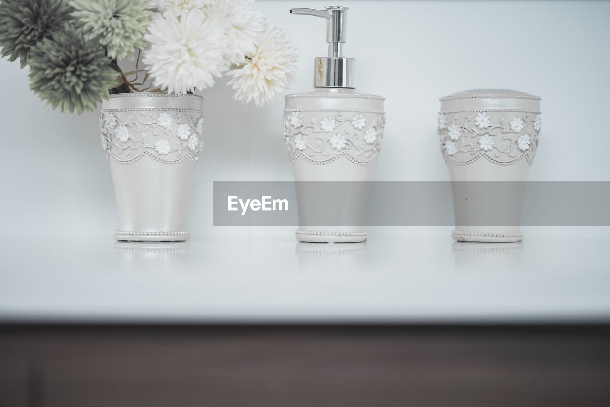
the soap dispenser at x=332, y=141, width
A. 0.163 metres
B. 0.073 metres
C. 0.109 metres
B
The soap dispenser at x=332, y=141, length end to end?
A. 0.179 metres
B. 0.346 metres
A
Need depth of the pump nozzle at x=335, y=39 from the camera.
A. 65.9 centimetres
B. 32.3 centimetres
A
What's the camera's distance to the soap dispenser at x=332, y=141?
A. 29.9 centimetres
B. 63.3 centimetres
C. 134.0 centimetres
B
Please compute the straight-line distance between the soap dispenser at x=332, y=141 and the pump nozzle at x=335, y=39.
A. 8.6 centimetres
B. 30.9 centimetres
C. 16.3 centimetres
A
